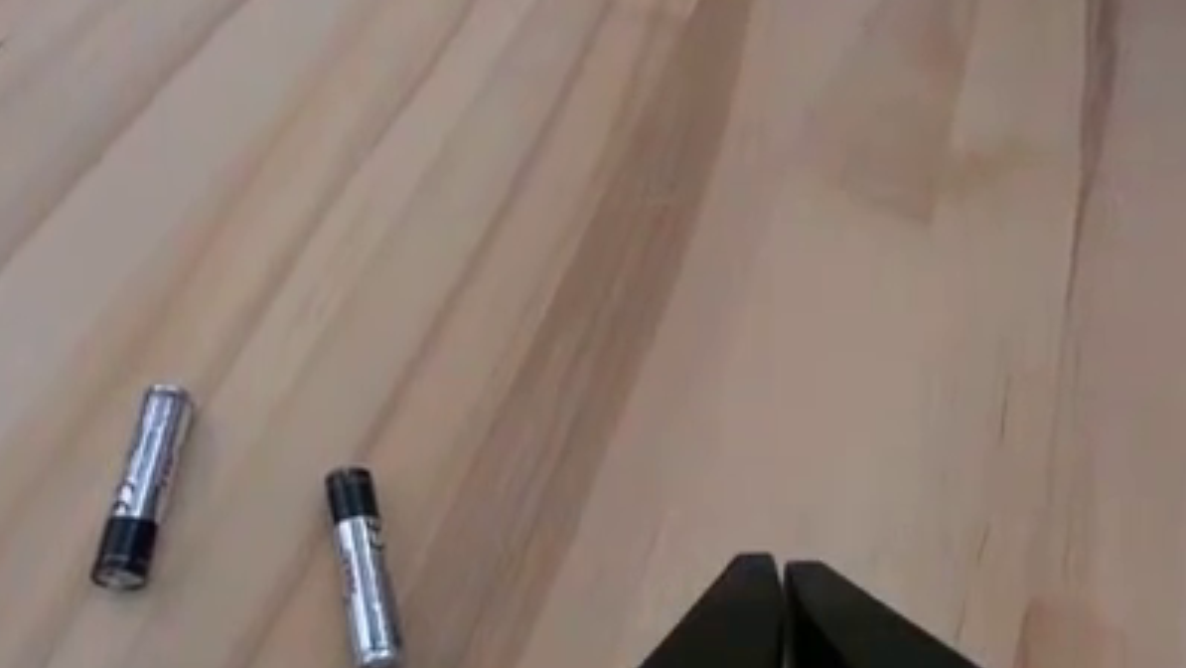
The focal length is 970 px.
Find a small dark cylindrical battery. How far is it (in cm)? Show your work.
Pixel: (126, 550)
Opposite edges: (116, 587), (173, 387)
Span in pixels = √((173 - 116)² + (587 - 387)²) = 208 px
Actual span ≈ 4.4 cm
Depth = focal length · actual span / span in pixels = 970 · 4.4 / 208 = 20.5 cm
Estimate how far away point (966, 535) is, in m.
0.245
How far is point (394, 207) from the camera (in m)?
0.252
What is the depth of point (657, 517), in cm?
22.8
